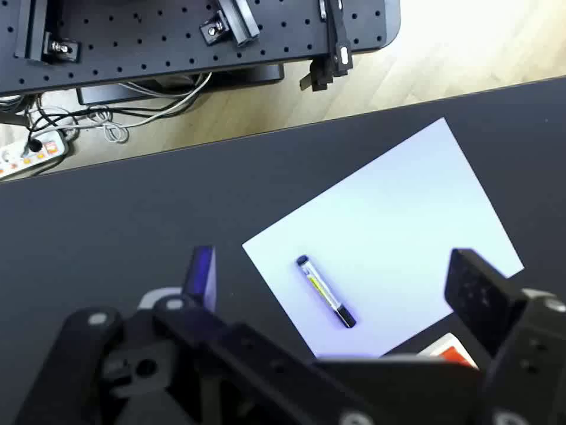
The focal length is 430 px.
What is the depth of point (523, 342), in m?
0.093
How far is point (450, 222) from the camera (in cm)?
61.8
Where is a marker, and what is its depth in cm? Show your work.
Location: (309, 270)
Opposite edges: (299, 257), (352, 326)
Size in the image = sqrt((352 - 299)^2 + (326 - 257)^2) = 87 px
Real size ≈ 13.0 cm
Distance = focal length * real size / size in the image = 430 * 13.0 / 87 = 64.3 cm
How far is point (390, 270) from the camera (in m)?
0.626
